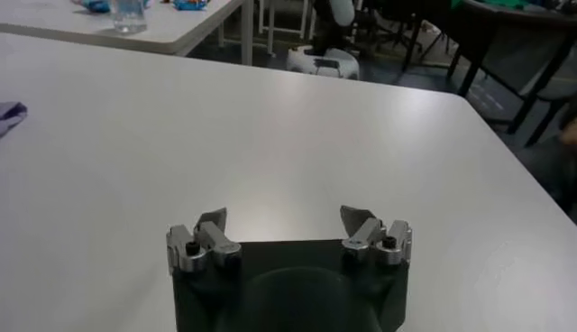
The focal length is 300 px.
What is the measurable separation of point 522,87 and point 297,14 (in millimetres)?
2964

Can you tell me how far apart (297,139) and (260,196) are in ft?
0.385

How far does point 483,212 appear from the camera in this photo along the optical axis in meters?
0.320

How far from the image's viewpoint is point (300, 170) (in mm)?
344

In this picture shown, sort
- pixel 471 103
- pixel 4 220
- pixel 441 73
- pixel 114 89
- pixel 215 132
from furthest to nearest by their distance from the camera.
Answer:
pixel 441 73 > pixel 471 103 > pixel 114 89 > pixel 215 132 > pixel 4 220

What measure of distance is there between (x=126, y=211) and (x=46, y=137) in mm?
168

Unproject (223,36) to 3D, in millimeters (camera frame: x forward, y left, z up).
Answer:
(3014, 695, 1343)

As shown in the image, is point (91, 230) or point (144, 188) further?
point (144, 188)

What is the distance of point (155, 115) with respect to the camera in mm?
404

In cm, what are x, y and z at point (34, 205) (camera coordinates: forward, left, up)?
(26.8, 23.3, -3.2)

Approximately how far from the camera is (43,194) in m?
0.278

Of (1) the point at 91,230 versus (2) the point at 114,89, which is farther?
(2) the point at 114,89

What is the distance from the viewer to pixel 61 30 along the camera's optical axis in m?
0.629

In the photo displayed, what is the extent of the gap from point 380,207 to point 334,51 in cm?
226.4

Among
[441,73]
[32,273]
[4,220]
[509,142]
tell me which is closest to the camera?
[32,273]

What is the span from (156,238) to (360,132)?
0.966 feet

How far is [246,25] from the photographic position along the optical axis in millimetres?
1659

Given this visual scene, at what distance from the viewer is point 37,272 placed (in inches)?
8.70

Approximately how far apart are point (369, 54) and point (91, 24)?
9.951ft

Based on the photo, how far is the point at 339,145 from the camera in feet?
1.287

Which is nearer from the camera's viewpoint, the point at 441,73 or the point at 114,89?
the point at 114,89

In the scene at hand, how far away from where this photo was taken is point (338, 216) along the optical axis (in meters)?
0.296

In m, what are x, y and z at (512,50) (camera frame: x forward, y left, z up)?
(2.088, -1.557, 0.834)
